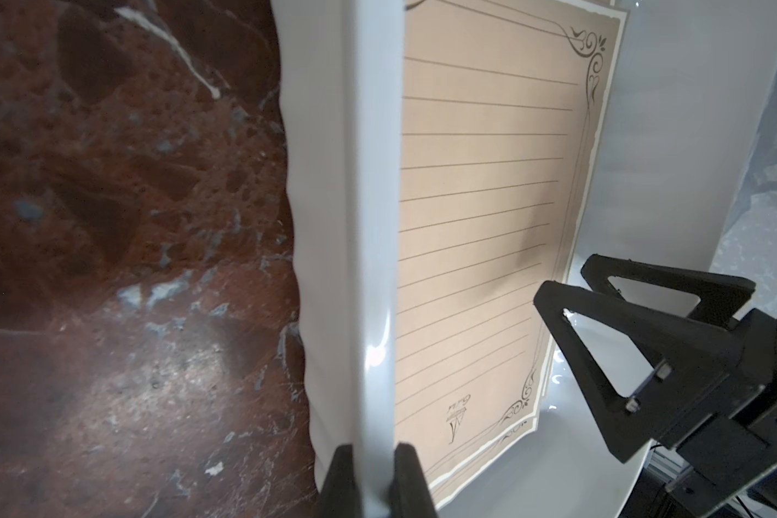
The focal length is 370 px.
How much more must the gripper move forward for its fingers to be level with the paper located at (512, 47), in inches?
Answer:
4.6 inches.
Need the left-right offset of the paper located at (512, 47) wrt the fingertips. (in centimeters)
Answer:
Right 5.8 centimeters.
